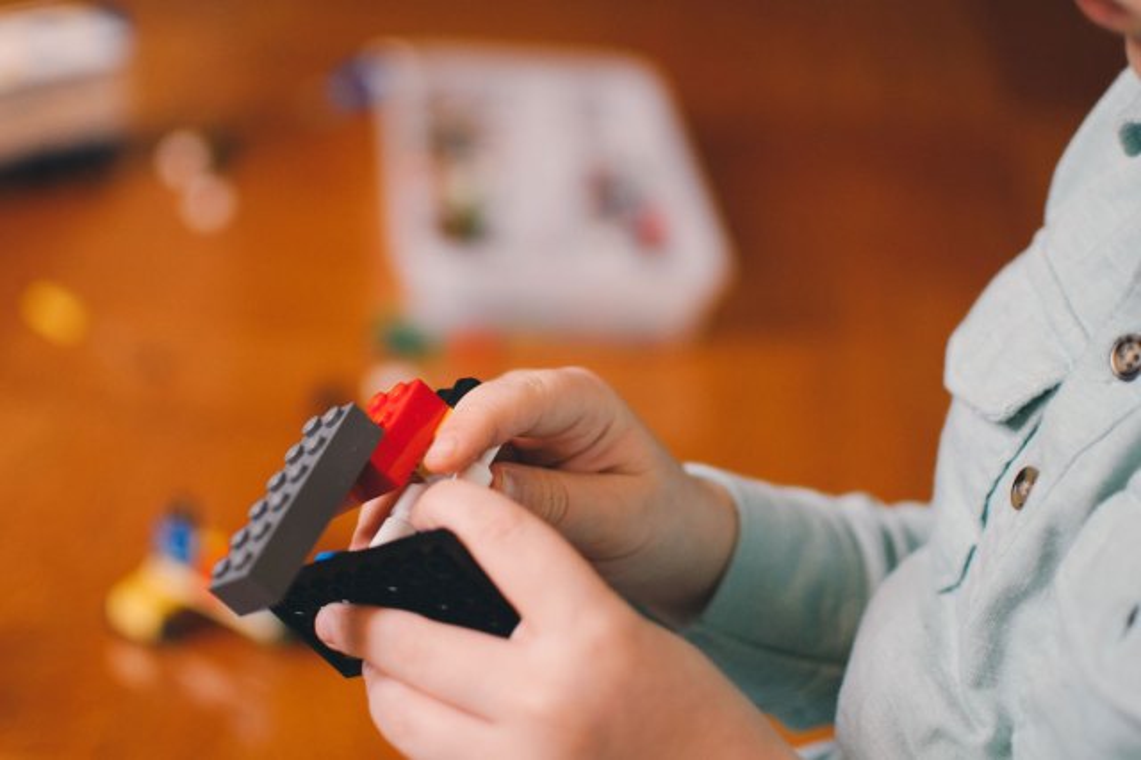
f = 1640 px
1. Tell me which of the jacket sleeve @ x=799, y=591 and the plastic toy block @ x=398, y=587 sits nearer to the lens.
Going with the plastic toy block.
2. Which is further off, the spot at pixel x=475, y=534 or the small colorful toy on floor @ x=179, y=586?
The small colorful toy on floor @ x=179, y=586, I'd say.
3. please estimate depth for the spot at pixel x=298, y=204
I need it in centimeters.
75.8 centimetres or so.
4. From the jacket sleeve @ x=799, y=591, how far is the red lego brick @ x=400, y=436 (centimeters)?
13.0 centimetres or so.
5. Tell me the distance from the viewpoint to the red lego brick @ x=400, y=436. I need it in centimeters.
Around 34.2 centimetres.
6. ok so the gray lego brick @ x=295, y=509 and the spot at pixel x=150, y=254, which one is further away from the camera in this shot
That's the spot at pixel x=150, y=254.
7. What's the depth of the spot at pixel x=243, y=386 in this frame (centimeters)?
Approximately 64.4 centimetres.
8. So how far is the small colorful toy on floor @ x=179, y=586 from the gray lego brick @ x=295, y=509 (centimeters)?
Approximately 24.3 centimetres.
